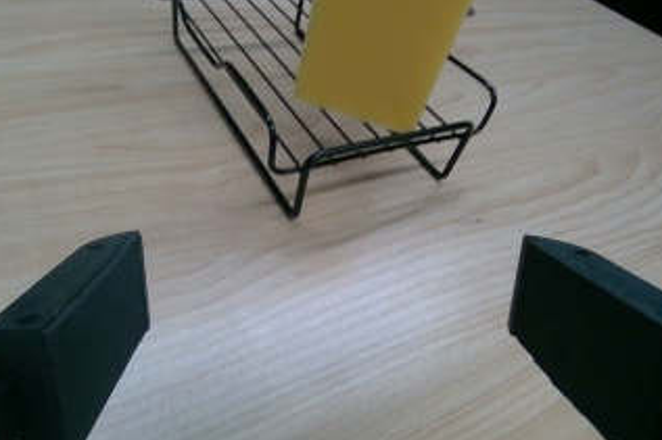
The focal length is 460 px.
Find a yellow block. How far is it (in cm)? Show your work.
Location: (383, 23)
Edge pixels: (311, 15), (444, 57)
Size in pixels = sqrt((444 - 311)**2 + (57 - 15)**2) = 139 px
True size ~ 6.7 cm
Depth = focal length * true size / size in pixels = 460 * 6.7 / 139 = 22.2 cm
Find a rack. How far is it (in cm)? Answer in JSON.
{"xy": [243, 26], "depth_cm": 37.9}
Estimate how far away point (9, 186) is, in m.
0.222
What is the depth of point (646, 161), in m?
0.342
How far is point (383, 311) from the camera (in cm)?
21.2
